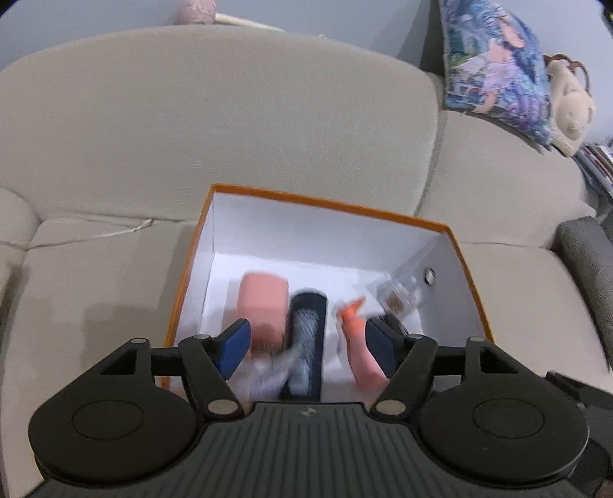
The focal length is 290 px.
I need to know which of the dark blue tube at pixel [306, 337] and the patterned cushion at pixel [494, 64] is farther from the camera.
The patterned cushion.

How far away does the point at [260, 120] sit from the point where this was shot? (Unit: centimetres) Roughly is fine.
Approximately 37 cm.

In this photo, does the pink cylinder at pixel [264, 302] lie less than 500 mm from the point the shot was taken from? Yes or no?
Yes.

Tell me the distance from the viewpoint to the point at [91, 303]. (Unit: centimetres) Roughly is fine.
Approximately 29 cm.

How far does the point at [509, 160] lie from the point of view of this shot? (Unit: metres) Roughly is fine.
Approximately 0.48 m.

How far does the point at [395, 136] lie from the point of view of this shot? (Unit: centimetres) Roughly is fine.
Approximately 42 cm.

